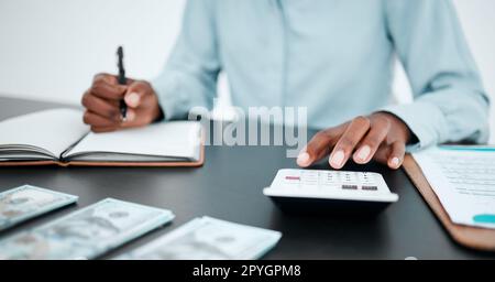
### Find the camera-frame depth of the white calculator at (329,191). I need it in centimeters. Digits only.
56.7

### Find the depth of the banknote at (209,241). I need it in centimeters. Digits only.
51.9

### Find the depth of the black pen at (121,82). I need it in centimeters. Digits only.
85.9

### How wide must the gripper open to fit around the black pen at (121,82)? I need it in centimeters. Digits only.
1.1

